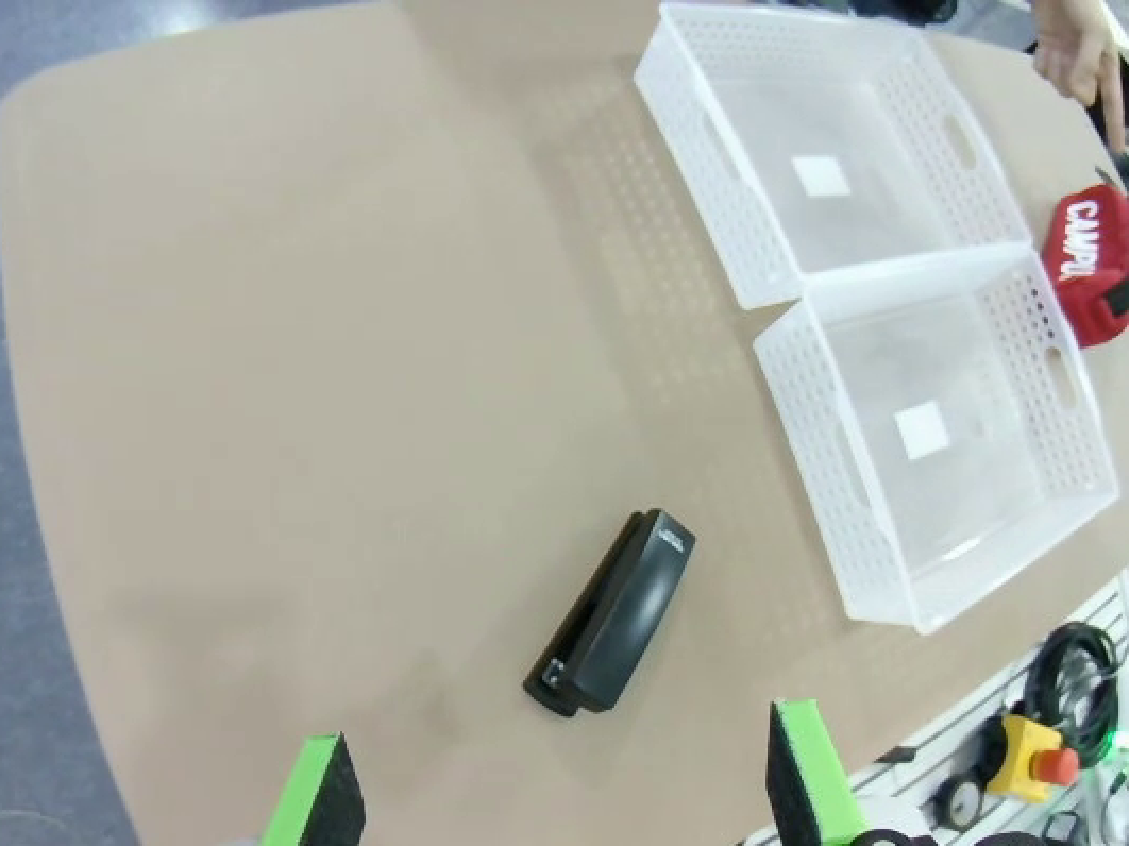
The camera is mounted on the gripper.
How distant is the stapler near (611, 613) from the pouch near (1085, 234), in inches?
Approximately 26.0 in
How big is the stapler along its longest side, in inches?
Approximately 4.7 in
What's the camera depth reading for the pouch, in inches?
Approximately 22.2 in
